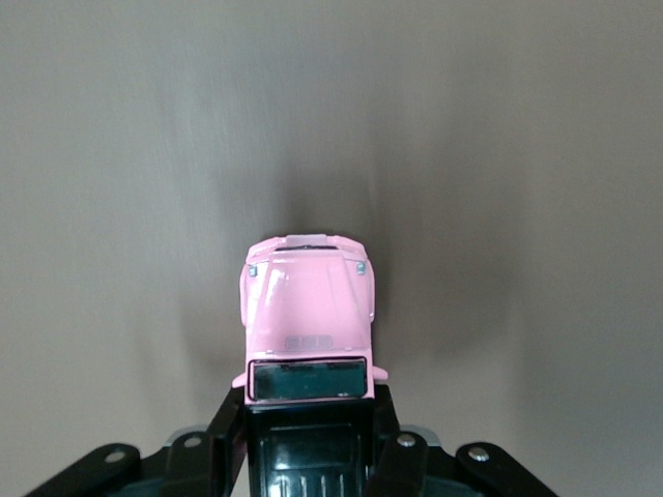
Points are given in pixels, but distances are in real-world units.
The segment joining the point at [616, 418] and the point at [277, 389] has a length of 6.7 inches.
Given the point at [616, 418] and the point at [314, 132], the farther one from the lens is the point at [616, 418].
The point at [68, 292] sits 6.5 inches from the camera.
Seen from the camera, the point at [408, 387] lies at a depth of 7.2 inches.
